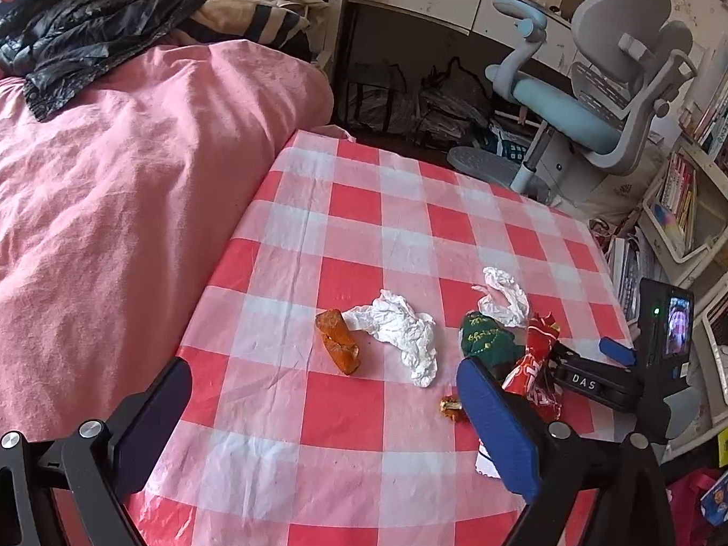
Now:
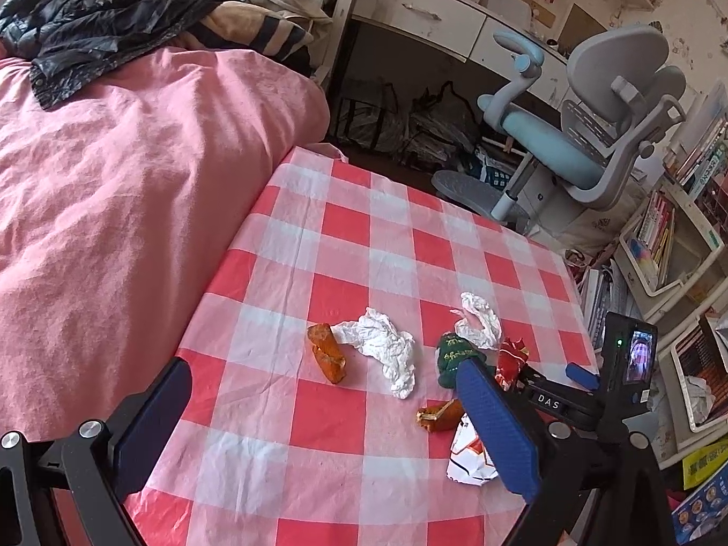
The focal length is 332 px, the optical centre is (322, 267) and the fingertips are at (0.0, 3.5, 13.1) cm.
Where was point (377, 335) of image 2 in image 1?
[393, 319]
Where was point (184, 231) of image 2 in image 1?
[181, 224]
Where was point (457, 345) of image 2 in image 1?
[481, 324]
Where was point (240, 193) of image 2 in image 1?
[241, 181]
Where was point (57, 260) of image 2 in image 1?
[50, 264]
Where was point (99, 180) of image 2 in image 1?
[93, 182]
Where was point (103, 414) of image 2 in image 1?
[102, 415]
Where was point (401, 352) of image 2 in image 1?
[421, 335]
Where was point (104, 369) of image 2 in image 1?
[101, 372]
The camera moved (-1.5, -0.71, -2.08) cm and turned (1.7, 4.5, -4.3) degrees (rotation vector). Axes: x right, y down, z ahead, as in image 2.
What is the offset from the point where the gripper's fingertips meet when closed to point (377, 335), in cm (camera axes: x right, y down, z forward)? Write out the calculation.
Match in image 1: (393, 319)
Lens distortion: small
Corrected for the turn = (393, 319) rotated by (-1.7, -4.5, 4.3) degrees = (362, 333)
Parallax in x = 362 − 377 = -15 px
Pixels from centre = 362 − 322 = 40 px
Depth = (focal length × move right − pixels from centre × move ahead) / parallax = (332 × (-1.5) − 40 × (-2.08)) / (-15) = (-498 − (-83.2)) / (-15) = -414.8 / (-15) = 27.7 cm
Right of the camera ≈ 4.7 cm
Down from the camera ≈ 5.8 cm
Offset = (right, down, depth) − fingertips = (4.7, 5.8, 27.7) − (0.0, 3.5, 13.1) = (4.7, 2.3, 14.6) cm
Between the fingers? no
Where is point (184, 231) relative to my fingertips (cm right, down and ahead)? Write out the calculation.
Match in image 1: (181, 224)
Lens distortion: small
Corrected for the turn = (181, 224) rotated by (-1.7, -4.5, 4.3) degrees = (153, 221)
Parallax in x = 153 − 184 = -31 px
Pixels from centre = 153 − 322 = -169 px
Depth = (focal length × move right − pixels from centre × move ahead) / parallax = (332 × (-1.5) − (-169) × (-2.08)) / (-31) = (-498 − 351.52) / (-31) = -849.52 / (-31) = 27.4 cm
Right of the camera ≈ -12.2 cm
Down from the camera ≈ -3.2 cm
Offset = (right, down, depth) − fingertips = (-12.2, -3.2, 27.4) − (0.0, 3.5, 13.1) = (-12.2, -6.7, 14.3) cm
Between the fingers? no
